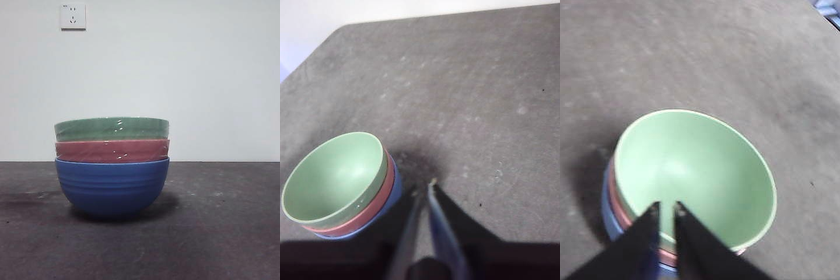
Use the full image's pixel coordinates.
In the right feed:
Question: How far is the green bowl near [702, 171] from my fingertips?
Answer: 273 millimeters.

